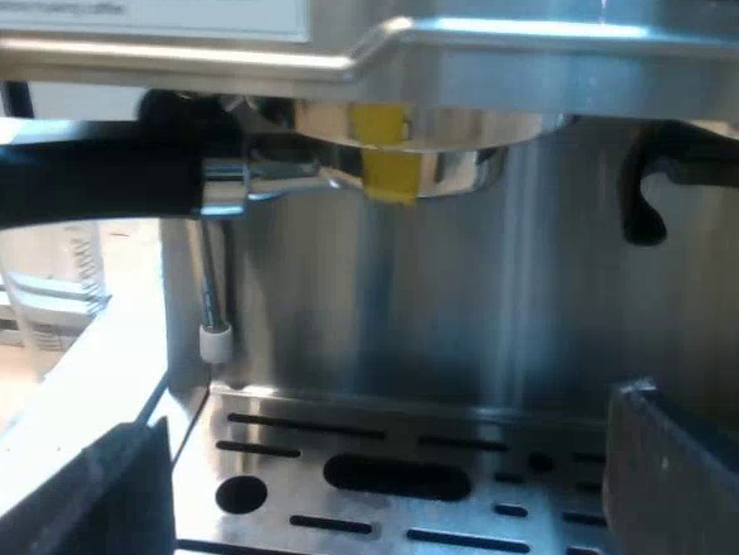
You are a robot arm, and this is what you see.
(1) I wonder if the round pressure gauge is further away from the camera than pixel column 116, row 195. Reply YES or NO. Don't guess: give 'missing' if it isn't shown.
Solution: missing
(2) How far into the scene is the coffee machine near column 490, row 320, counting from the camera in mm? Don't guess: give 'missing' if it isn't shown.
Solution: The depth of the coffee machine near column 490, row 320 is 305 mm.
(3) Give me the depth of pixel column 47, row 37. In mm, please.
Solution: From the lens, pixel column 47, row 37 is about 153 mm away.
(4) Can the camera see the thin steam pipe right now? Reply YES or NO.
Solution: YES
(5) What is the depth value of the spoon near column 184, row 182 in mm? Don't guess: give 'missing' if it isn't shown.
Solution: missing
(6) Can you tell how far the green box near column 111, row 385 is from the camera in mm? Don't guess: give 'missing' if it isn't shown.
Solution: missing
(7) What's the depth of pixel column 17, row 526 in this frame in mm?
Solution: Looking through the camera, pixel column 17, row 526 is about 75 mm away.
